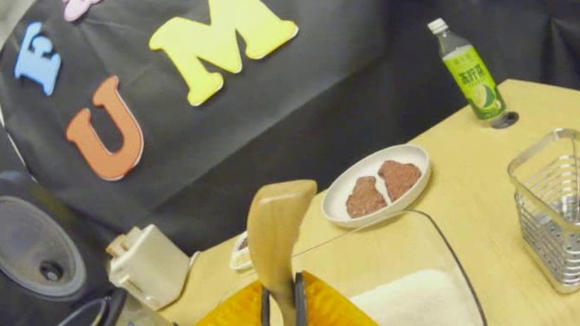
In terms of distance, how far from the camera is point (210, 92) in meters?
0.724

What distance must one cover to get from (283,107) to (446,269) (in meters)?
0.581

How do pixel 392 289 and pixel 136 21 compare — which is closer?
pixel 392 289

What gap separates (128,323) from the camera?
23.2cm

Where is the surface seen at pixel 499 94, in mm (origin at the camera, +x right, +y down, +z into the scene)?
(384, -144, 395)

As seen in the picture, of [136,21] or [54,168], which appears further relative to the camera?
[54,168]

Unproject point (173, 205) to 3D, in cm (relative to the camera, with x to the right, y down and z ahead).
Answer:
(-36.6, 15.0, 81.8)

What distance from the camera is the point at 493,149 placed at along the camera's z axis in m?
0.382

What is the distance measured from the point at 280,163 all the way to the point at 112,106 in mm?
574

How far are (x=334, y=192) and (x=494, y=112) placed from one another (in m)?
0.365

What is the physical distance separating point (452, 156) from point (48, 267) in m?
0.719

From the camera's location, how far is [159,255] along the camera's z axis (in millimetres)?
570

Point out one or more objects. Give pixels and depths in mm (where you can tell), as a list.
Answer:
- green bottle [469,74]: 389 mm
- clear glass container [443,259]
- wooden spoon [277,233]: 117 mm
- white plate [340,198]: 542 mm
- wire chopstick holder [573,206]

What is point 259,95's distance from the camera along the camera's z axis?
2.345ft

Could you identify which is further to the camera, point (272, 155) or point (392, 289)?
point (272, 155)

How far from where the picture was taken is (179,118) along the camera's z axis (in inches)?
29.51

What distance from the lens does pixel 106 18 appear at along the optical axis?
66.6cm

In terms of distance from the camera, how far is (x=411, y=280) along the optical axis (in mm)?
269
